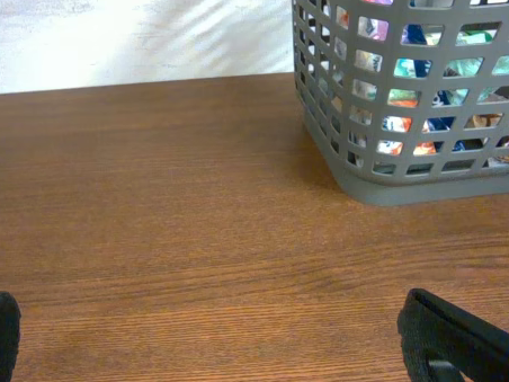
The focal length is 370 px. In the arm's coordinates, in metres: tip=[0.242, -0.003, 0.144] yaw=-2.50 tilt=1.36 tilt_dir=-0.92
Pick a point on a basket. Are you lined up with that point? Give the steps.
Basket: at (438, 68)
Where the gripper would land if lowered vertically: below the picture
Offset right in the picture ≈ 0.144 m
Offset up in the picture ≈ 0.184 m
Picture right, in the arm's axes = (cos(yaw), sin(yaw)) = (cos(-2.50), sin(-2.50)) = (-0.801, -0.598)
Picture up, in the arm's axes = (-sin(yaw), cos(yaw)) = (0.598, -0.801)
Move = offset right * picture right + offset up * picture up = 0.144 * (-0.801, -0.598) + 0.184 * (0.598, -0.801) = (-0.005, -0.233) m
New position = tip + move = (0.242, -0.003) + (-0.005, -0.233) = (0.237, -0.236) m
Length of the move = sqrt((-0.005)^2 + (-0.233)^2) = 0.233 m
Lined up (within 0.02 m)? 0.233 >= 0.02, so no
